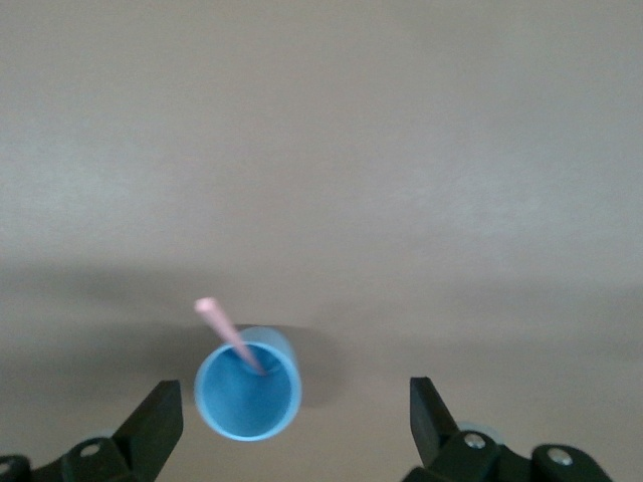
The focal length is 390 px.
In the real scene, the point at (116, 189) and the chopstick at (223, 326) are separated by 21.2 centimeters, point to point.
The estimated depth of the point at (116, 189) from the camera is 38.9 centimeters.
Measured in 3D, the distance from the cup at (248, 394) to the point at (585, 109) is 45.7 centimeters.
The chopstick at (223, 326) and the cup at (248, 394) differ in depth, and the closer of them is the chopstick.
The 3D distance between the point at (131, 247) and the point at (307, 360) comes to 21.5 centimeters.
